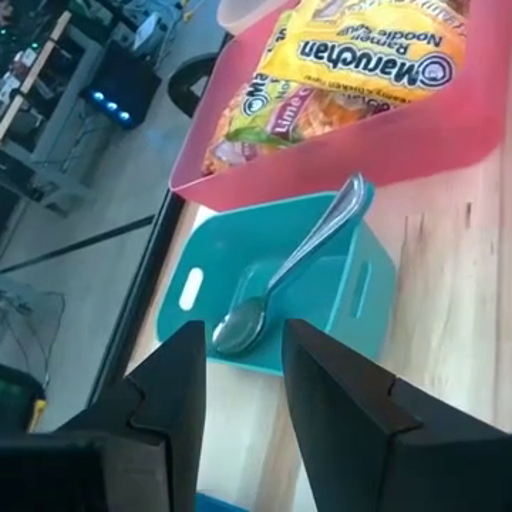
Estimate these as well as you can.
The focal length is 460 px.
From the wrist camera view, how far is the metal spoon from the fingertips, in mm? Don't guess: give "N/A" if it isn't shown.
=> 173 mm
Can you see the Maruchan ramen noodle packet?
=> Yes
